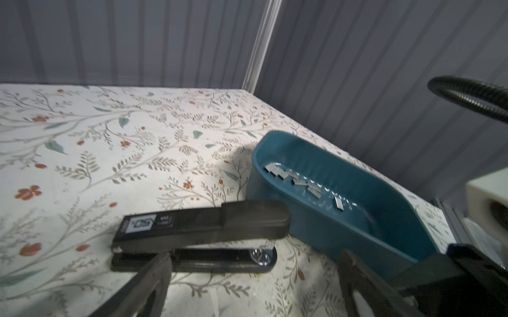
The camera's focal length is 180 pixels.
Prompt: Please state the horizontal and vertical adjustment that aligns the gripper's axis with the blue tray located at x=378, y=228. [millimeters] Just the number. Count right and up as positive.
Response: (210, -143)

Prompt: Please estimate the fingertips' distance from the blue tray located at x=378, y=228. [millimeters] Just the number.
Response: 297

